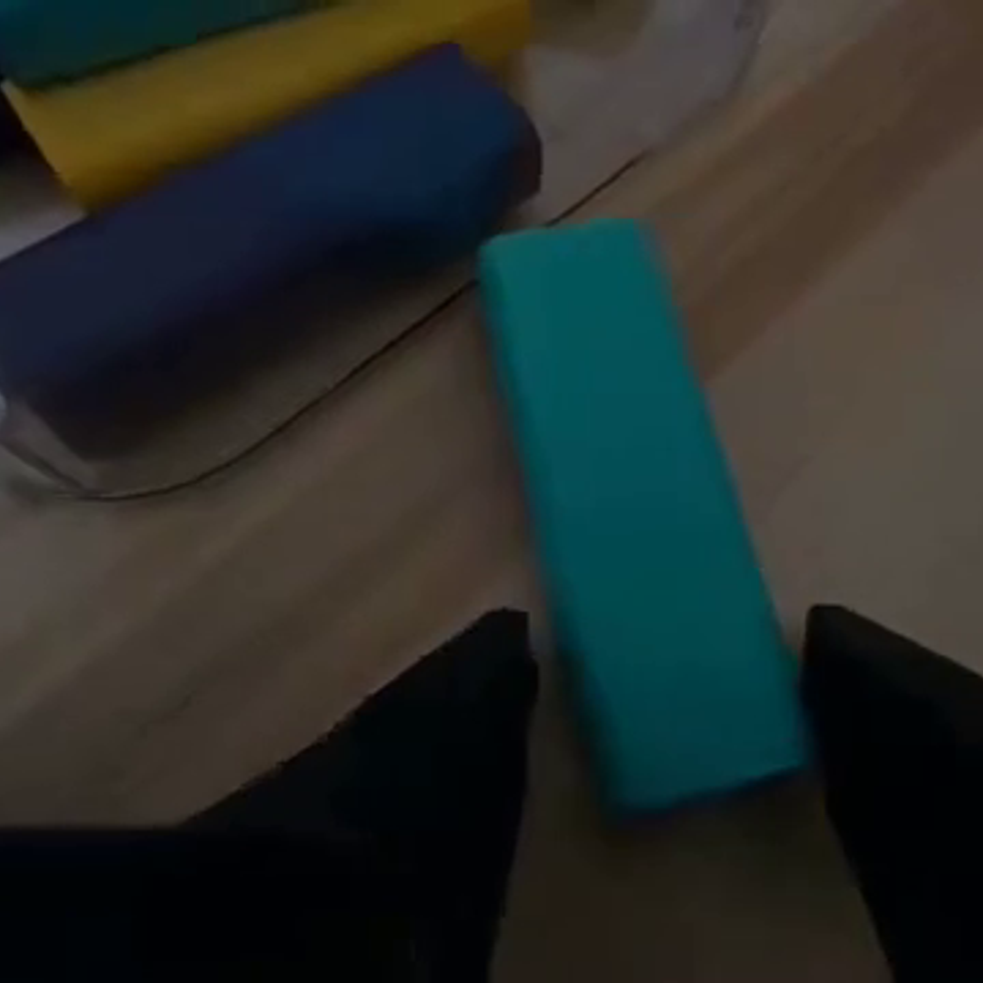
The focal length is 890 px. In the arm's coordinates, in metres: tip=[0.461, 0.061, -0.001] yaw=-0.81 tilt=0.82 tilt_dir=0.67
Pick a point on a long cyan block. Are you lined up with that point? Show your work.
Long cyan block: at (632, 520)
Where the gripper would land if it went straight down: (678, 654)
Offset right in the picture ≈ -0.009 m
Offset up in the picture ≈ 0.010 m
Picture right, in the arm's axes = (cos(yaw), sin(yaw)) = (cos(-0.81), sin(-0.81)) = (0.689, -0.724)
Picture up, in the arm's axes = (-sin(yaw), cos(yaw)) = (0.724, 0.689)
Move = offset right · picture right + offset up · picture up = -0.009 · (0.689, -0.724) + 0.010 · (0.724, 0.689) = (0.001, 0.013) m
Target = tip + move = (0.461, 0.061) + (0.001, 0.013) = (0.462, 0.074) m
Length of the move = √(0.001² + 0.013²) = 0.013 m
Lined up (within 0.02 m)? 0.013 < 0.02, so yes
